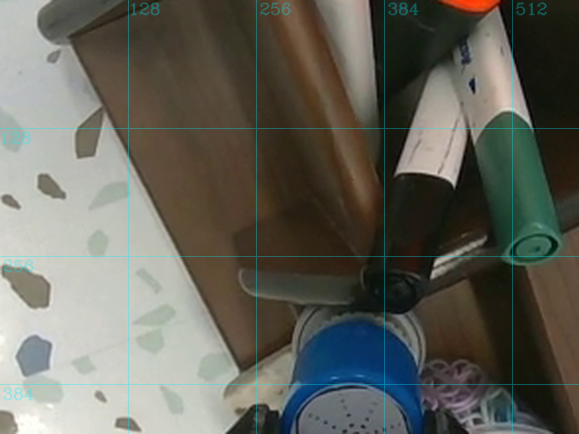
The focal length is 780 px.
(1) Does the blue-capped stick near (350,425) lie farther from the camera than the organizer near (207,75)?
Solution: no
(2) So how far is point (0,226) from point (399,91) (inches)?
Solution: 6.1 inches
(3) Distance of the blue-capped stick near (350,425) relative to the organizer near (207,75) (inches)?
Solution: 4.8 inches
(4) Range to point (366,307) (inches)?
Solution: 6.3 inches
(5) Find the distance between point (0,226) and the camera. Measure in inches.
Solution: 10.6 inches
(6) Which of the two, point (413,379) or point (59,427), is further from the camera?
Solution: point (59,427)
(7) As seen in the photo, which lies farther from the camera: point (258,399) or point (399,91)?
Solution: point (258,399)
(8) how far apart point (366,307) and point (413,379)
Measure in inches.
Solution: 0.8 inches
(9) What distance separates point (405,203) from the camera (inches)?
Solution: 6.0 inches
